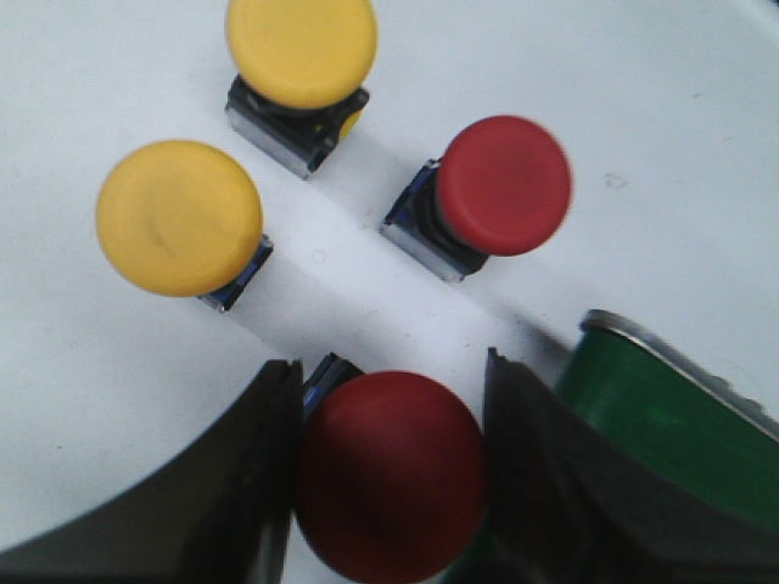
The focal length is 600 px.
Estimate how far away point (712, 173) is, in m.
0.263
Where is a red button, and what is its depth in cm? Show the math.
Pixel: (504, 173)
Opposite edges: (504, 116), (504, 254)
Apparent size = 254 - 116 = 138 px
Physical size ≈ 3.8 cm
Distance from the camera = focal length × physical size / apparent size = 600 × 3.8 / 138 = 16.5 cm
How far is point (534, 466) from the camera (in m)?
0.094
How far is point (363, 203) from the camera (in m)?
0.229
